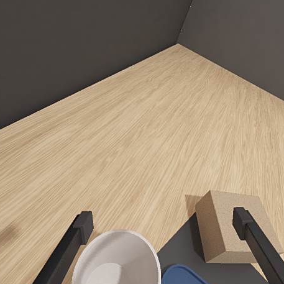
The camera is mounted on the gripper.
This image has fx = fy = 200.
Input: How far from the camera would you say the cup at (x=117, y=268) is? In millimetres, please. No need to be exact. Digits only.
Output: 278
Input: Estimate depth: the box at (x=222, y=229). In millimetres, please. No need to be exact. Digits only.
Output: 289
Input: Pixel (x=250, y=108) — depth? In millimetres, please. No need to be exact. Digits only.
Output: 750
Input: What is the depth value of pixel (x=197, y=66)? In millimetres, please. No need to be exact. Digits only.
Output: 890
